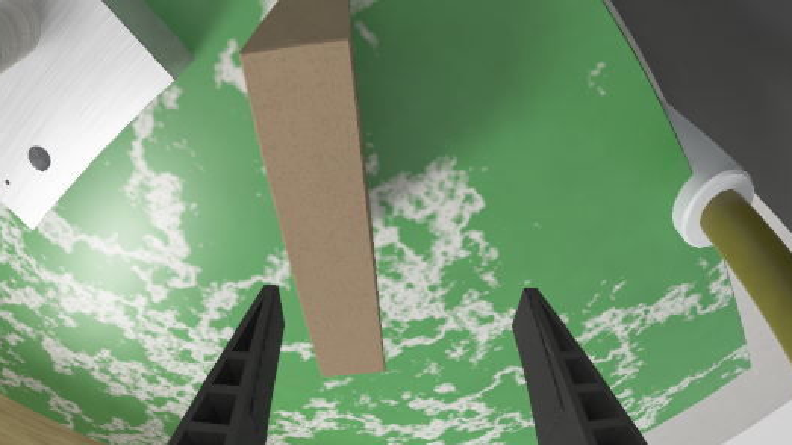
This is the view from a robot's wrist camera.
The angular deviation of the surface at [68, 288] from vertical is 90°.
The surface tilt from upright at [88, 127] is 90°.
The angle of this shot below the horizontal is 52°.
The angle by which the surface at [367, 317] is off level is 0°.
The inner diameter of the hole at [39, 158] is 2 cm.
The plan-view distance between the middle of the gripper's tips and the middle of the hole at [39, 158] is 22 cm.
